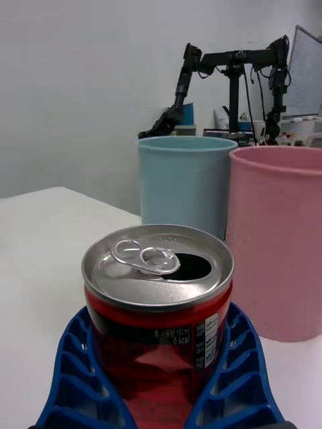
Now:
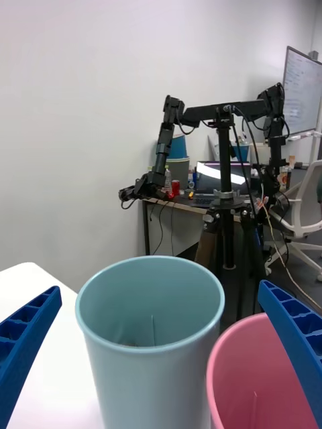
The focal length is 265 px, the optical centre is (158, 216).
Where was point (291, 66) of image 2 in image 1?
[298, 47]
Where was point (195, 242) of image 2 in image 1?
hidden
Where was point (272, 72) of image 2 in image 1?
hidden
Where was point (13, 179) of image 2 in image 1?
[37, 128]
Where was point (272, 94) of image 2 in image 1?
[278, 46]
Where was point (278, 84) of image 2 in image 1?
[284, 36]
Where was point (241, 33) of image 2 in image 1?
[253, 10]
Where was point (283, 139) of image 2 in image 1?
[285, 87]
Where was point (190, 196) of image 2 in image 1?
hidden
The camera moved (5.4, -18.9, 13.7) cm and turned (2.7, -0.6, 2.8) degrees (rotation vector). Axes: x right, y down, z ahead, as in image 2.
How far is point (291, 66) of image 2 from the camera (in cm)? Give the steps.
In image 1: (298, 47)
Lens distortion: too large to triangulate
Depth by eye ≈ 280.0 cm
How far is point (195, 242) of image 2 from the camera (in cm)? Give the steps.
In image 1: hidden, so can't triangulate
Depth by eye ≈ 256.7 cm
